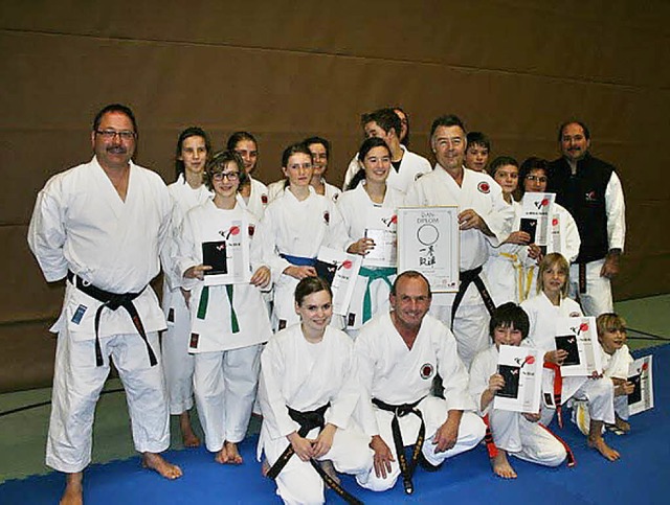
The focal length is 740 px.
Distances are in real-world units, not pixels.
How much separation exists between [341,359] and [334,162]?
2.98m

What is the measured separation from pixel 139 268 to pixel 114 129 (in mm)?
654

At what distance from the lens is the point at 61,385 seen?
11.5 ft

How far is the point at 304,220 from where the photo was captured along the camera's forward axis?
13.7ft

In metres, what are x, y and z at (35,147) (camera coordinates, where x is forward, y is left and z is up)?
(5.03, 2.03, 0.71)

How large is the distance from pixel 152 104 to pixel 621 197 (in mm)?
3424

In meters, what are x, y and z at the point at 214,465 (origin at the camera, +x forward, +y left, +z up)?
(3.91, 0.64, -1.12)

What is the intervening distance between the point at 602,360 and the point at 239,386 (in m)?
2.06

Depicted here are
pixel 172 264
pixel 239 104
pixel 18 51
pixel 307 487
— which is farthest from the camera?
pixel 239 104

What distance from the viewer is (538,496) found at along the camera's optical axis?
355 centimetres

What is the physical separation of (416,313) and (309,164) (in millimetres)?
1044

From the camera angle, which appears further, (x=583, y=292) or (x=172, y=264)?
(x=583, y=292)

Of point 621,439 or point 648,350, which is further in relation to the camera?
point 648,350

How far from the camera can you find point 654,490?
11.8ft

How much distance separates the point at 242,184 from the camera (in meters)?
4.05

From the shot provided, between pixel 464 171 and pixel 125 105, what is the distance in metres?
2.45

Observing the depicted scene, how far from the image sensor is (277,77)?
594 centimetres

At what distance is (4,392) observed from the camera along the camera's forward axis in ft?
17.0

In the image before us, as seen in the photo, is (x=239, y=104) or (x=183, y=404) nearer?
(x=183, y=404)

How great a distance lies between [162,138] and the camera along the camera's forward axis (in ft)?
17.9

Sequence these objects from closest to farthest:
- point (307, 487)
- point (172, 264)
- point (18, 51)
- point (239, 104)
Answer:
point (307, 487) → point (172, 264) → point (18, 51) → point (239, 104)

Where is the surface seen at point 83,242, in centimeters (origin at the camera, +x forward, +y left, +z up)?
(341, 115, 5)

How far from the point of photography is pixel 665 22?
8.65 meters
